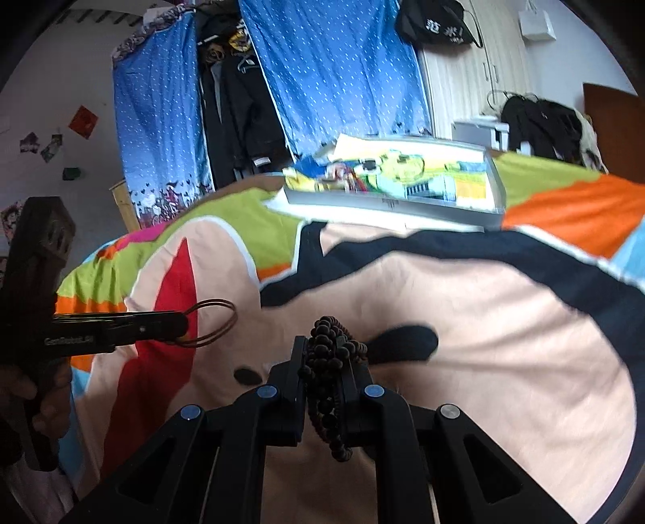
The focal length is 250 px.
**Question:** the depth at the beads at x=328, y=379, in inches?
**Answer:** 3.6 inches

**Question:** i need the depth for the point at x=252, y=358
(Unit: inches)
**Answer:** 10.0 inches

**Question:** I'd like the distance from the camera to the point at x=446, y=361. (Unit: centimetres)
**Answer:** 19.6 centimetres

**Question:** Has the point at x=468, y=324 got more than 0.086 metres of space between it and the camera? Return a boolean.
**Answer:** True

